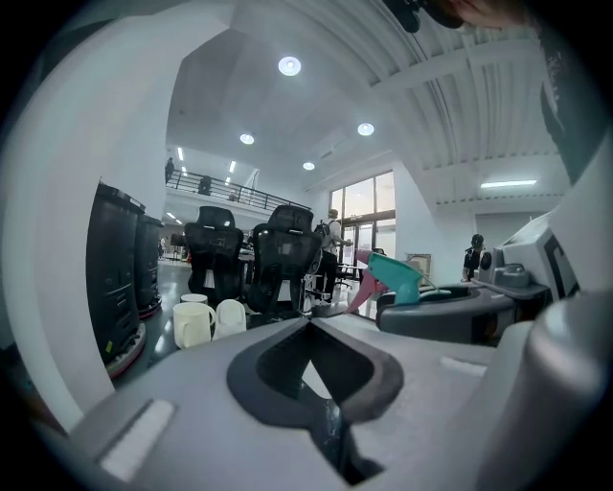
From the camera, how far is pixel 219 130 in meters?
3.949

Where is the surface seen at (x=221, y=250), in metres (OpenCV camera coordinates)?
(-0.709, 0.042, 1.088)

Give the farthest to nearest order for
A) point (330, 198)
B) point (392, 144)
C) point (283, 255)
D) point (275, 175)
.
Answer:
point (330, 198)
point (275, 175)
point (392, 144)
point (283, 255)

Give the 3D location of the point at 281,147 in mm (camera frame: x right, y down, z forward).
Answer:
(-1020, -3775, 4863)

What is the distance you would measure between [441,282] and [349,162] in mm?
5011

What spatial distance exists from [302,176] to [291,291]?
6643 mm

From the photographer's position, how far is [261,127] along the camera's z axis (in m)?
3.972

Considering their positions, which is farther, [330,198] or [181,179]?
[330,198]

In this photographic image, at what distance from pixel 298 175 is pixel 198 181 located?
4.421 m

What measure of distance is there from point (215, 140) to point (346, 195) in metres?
5.994

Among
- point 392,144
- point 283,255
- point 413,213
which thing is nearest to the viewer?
point 283,255

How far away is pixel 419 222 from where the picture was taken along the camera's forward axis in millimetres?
3613

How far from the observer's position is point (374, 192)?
520.8cm

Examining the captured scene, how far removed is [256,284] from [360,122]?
199.20 inches

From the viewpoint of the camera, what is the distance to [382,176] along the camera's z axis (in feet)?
16.168

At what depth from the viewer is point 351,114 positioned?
3.236 metres

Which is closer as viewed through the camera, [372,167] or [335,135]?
[335,135]

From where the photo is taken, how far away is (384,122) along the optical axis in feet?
4.018

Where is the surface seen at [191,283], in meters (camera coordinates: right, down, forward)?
(-1.020, 0.330, 1.042)

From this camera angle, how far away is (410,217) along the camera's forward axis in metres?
3.811

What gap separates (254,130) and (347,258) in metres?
6.064

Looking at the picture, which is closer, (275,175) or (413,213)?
(413,213)

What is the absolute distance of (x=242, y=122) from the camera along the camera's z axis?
12.225ft
